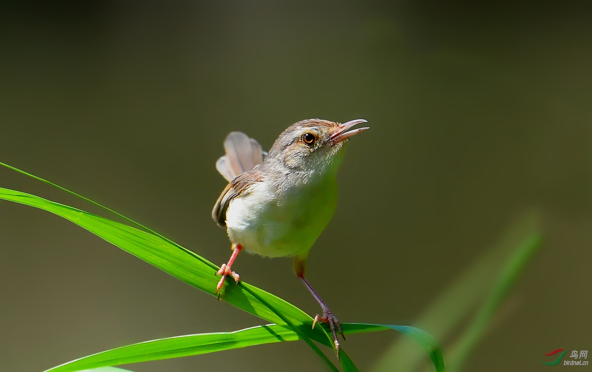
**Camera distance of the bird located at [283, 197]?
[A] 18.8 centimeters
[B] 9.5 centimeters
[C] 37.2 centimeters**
A

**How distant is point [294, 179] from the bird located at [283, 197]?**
0.7 centimeters

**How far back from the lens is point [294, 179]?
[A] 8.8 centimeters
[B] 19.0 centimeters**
B

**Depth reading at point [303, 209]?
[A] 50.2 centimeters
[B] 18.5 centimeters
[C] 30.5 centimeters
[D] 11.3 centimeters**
B

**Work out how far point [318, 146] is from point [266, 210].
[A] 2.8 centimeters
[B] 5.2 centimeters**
A

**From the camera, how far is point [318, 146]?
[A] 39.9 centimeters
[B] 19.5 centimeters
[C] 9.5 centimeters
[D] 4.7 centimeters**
B

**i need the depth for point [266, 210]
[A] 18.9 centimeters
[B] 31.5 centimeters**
A

